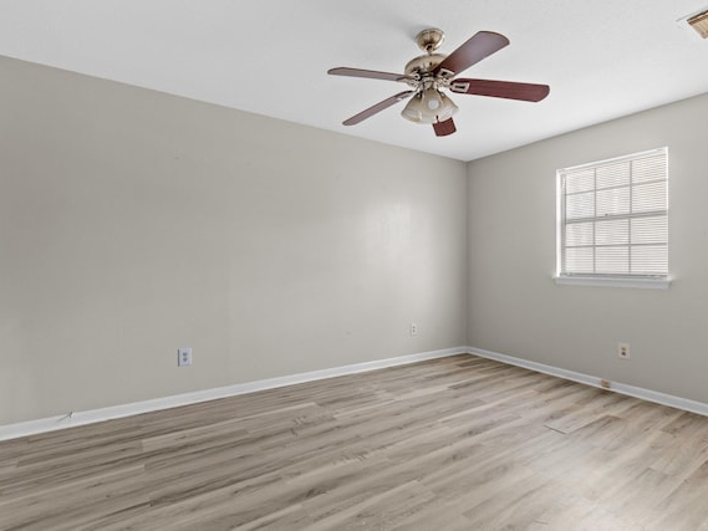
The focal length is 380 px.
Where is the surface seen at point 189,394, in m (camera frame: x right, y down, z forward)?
(-1.27, 1.00, 2.86)

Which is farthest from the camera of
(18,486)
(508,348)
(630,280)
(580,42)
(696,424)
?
(508,348)

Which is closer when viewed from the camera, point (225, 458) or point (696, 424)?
point (225, 458)

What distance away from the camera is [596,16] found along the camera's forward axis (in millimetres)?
1955

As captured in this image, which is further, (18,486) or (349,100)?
(349,100)

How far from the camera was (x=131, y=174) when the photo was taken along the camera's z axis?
2650 millimetres

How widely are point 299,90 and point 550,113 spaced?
6.85 feet

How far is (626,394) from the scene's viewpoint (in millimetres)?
3192

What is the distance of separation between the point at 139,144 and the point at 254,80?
3.15 feet

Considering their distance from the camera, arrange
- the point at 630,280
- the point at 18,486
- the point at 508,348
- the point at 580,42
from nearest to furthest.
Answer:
the point at 18,486 < the point at 580,42 < the point at 630,280 < the point at 508,348

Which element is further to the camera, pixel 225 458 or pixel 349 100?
pixel 349 100

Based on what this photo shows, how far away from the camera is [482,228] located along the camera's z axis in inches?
177

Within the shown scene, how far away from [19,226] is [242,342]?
1668 mm

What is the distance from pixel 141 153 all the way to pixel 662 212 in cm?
407

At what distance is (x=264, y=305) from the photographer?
3.21 metres

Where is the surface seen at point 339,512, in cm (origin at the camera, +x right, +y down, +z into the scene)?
(-7, 108, 164)

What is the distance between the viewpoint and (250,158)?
3.15 metres

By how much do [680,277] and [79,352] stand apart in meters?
4.40

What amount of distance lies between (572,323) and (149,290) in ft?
12.2

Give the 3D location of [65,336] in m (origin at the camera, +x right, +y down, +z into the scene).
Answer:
(-1.91, 0.47, 2.43)

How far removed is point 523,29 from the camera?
81.1 inches

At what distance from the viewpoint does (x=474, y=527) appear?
156 centimetres

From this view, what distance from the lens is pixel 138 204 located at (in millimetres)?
2675
